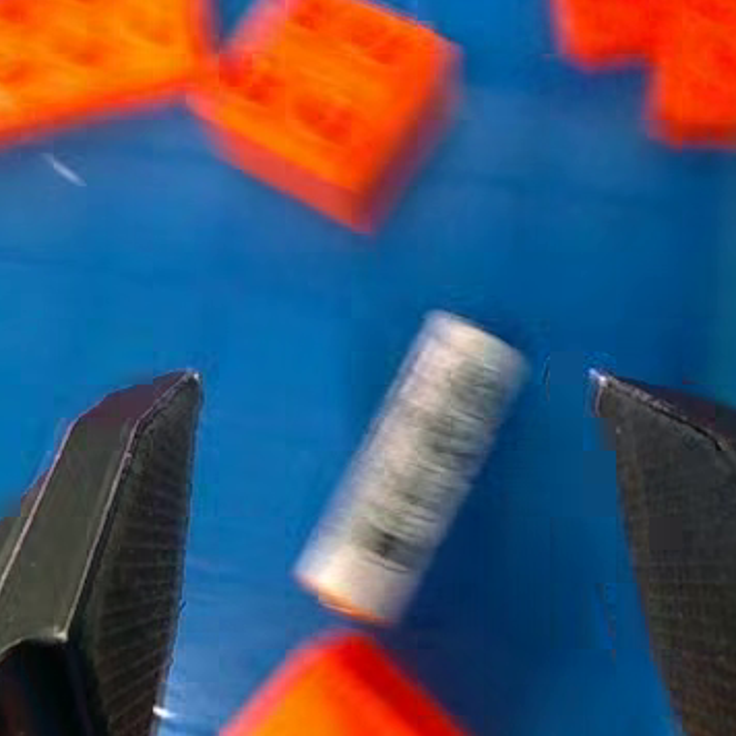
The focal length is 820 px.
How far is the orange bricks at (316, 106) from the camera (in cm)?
15.5
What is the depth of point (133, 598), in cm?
7.1
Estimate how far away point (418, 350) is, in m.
0.153
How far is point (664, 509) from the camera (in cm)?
8.5
